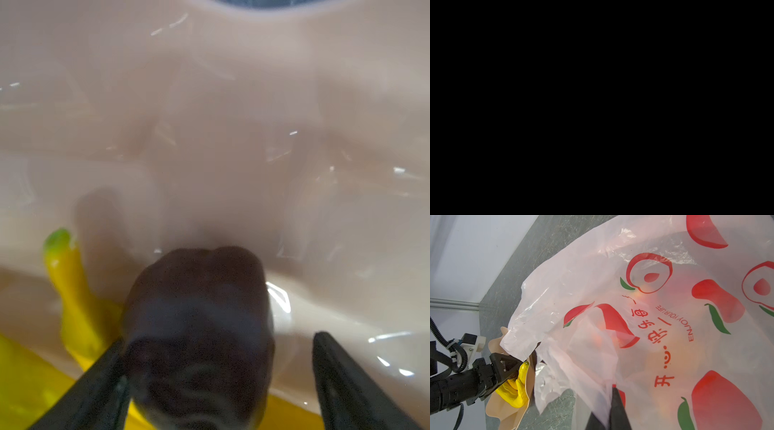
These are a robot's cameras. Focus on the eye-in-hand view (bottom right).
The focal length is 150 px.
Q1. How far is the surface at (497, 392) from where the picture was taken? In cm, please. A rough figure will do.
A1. 46 cm

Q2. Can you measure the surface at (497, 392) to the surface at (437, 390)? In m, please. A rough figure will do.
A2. 0.18 m

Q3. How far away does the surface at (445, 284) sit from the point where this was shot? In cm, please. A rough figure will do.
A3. 64 cm

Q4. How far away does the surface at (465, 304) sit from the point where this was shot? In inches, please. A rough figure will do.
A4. 30 in

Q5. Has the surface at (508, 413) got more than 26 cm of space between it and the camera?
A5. yes

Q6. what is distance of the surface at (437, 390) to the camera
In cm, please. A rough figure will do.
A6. 30 cm

